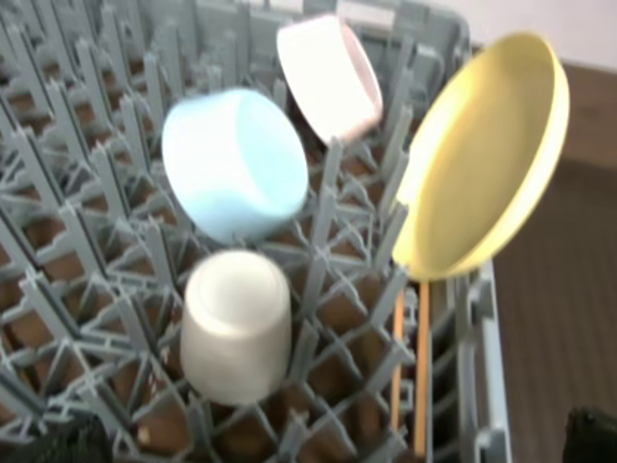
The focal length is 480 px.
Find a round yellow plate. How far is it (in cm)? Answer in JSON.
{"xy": [486, 147], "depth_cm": 36.2}
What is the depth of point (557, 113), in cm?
26.8
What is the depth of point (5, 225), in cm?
32.0
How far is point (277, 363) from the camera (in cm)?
30.2
